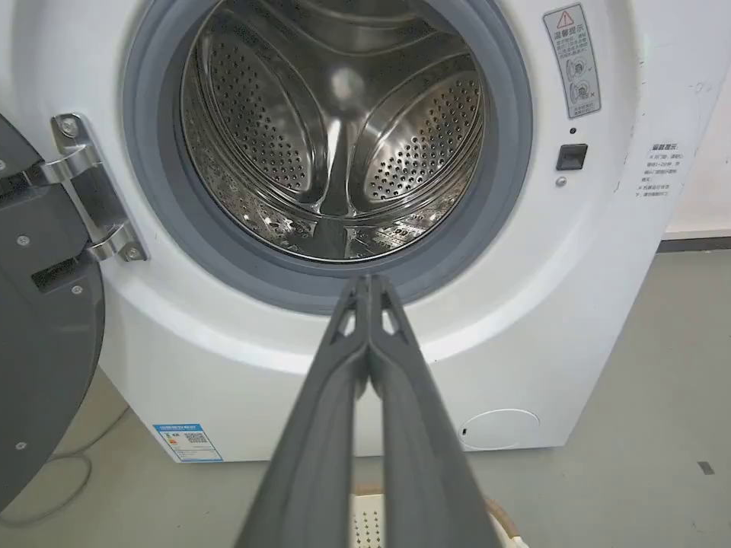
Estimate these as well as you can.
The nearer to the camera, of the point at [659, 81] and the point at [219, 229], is the point at [659, 81].
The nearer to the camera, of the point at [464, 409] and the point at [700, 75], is the point at [700, 75].
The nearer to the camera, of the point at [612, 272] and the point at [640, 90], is the point at [640, 90].
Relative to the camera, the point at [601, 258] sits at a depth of fourteen inches.
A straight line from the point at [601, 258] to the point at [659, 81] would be six inches long.
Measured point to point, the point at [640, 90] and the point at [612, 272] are seven inches apart.
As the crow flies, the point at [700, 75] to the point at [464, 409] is seventeen inches.
